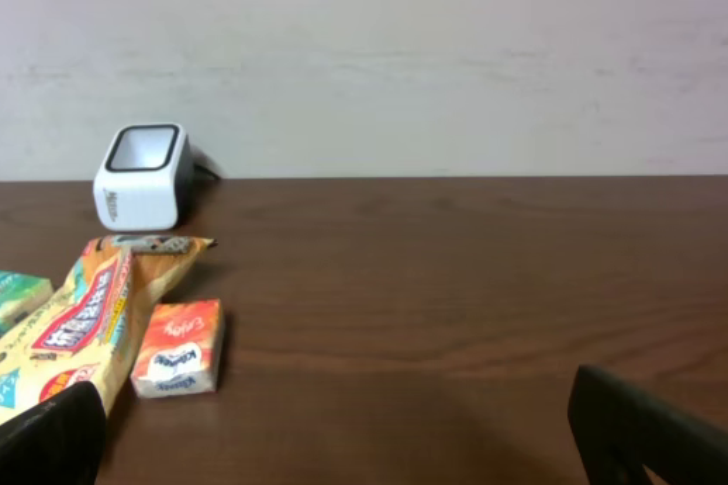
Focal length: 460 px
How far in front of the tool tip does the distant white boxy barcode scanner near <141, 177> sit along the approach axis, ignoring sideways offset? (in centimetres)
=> 39cm
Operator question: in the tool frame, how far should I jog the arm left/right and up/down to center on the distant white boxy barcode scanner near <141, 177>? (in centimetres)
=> 20cm left, 6cm down
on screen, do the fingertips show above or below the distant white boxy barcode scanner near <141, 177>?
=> below
